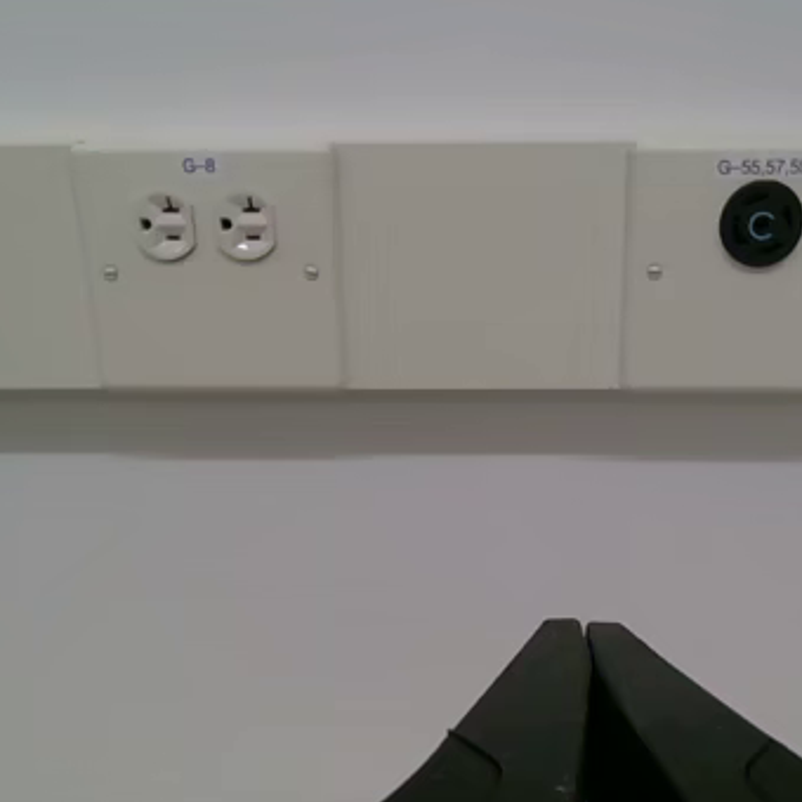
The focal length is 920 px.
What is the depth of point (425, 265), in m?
0.427
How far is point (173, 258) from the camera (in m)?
0.421
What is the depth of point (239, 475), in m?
0.512
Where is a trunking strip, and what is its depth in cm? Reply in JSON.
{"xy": [487, 265], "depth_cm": 42.8}
